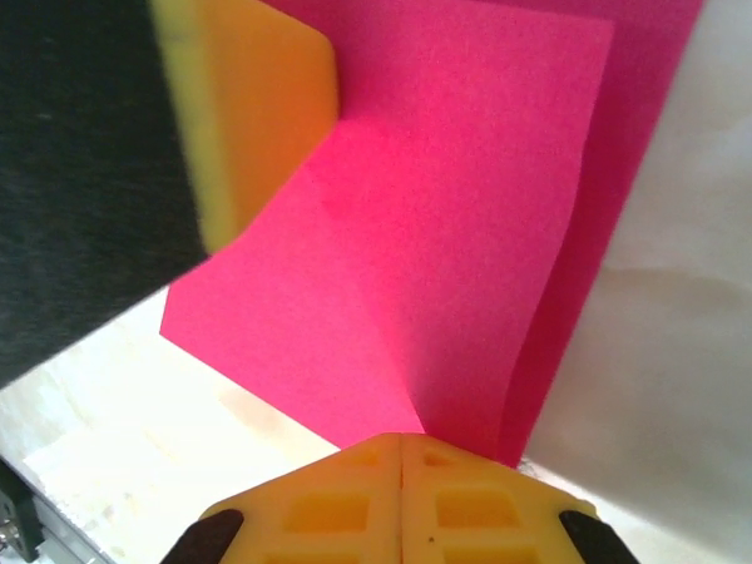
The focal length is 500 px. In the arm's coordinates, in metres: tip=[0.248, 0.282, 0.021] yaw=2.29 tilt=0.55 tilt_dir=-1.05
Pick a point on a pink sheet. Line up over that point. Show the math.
Pink sheet: pixel (377, 303)
Spot straight below the gripper: (432, 425)
Error right in the picture ≈ -0.013 m
Error up in the picture ≈ 0.025 m
Picture right, in the arm's axes = (cos(yaw), sin(yaw)) = (cos(2.29), sin(2.29)) = (-0.659, 0.752)
Picture up, in the arm's axes = (-sin(yaw), cos(yaw)) = (-0.752, -0.659)
Move = error right × picture right + error up × picture up = -0.013 × (-0.659, 0.752) + 0.025 × (-0.752, -0.659) = (-0.010, -0.026) m
Goal = tip + move = (0.248, 0.282) + (-0.010, -0.026) = (0.238, 0.256) m
Distance to move = √((-0.010)² + (-0.026)²) = 0.028 m
Lined up before moving (within 0.02 m)? 0.028 ≥ 0.02, so no
